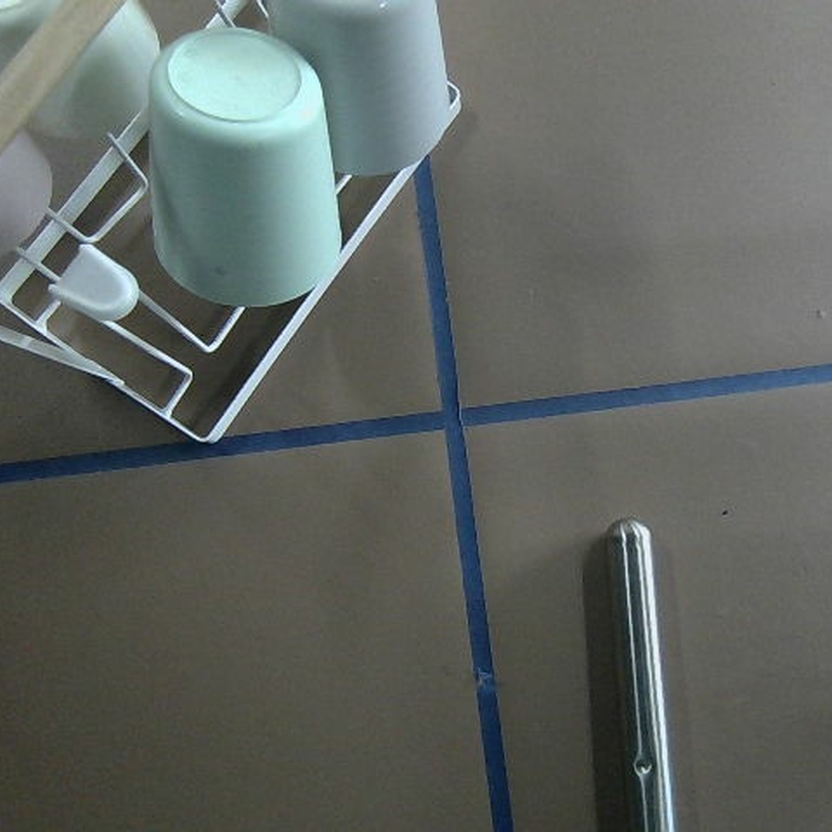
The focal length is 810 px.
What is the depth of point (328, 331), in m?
0.421
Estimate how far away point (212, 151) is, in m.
0.270
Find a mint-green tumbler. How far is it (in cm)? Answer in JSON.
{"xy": [247, 229], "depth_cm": 29.6}
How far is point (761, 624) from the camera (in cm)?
41.9
